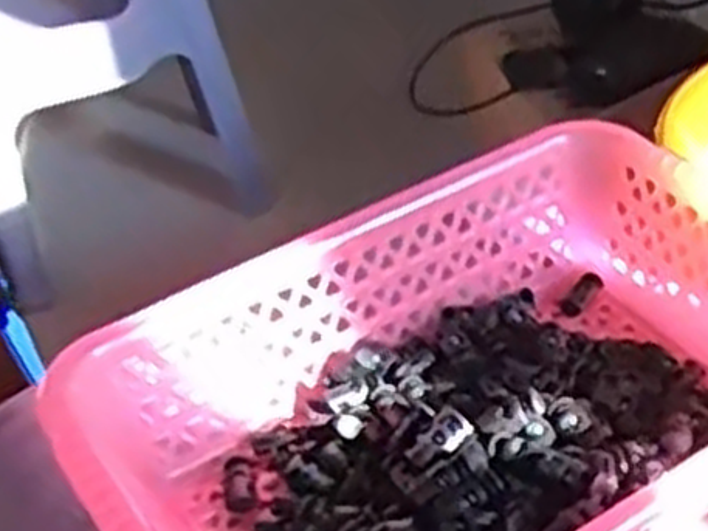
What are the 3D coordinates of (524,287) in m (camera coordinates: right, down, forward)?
(0.087, 0.011, 0.597)

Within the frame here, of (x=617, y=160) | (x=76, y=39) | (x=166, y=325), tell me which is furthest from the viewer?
(x=76, y=39)

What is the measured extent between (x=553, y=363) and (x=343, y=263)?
0.106 meters

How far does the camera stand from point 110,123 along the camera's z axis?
1.644m

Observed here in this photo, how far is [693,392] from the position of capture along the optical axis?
514mm

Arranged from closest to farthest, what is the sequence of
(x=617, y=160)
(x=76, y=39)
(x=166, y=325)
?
(x=166, y=325), (x=617, y=160), (x=76, y=39)

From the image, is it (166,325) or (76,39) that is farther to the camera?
(76,39)

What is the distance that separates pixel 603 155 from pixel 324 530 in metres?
0.231

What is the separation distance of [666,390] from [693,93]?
0.753 ft

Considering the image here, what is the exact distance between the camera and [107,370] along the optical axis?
502 mm

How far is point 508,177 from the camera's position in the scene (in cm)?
57.2

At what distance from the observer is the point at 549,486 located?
17.01 inches

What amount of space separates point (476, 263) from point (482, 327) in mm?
38

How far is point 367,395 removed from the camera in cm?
52.7

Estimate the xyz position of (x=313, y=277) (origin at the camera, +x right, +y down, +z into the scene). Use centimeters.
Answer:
(-1.7, 0.6, 53.5)

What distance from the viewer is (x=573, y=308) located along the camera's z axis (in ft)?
1.911

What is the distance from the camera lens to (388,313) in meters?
0.563

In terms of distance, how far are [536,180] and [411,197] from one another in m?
0.070

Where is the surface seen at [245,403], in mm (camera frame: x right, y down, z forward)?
(-48, 63, 540)

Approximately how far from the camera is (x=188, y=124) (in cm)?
164.5

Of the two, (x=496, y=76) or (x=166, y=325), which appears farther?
(x=496, y=76)

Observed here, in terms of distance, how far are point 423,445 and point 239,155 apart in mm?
1283
